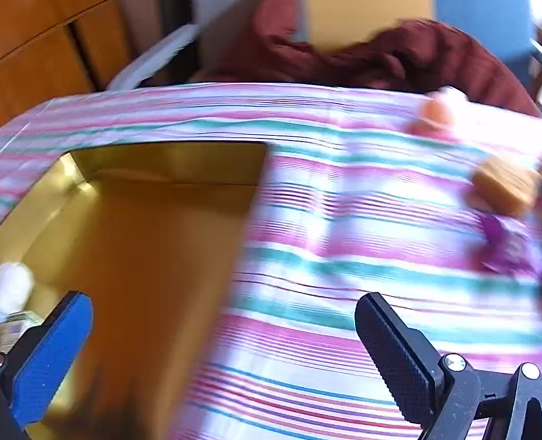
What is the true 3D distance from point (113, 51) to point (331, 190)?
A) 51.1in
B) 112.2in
A) 51.1in
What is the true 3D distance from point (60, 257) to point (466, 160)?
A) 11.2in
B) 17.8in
B) 17.8in
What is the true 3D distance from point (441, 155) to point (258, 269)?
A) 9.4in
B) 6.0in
A) 9.4in
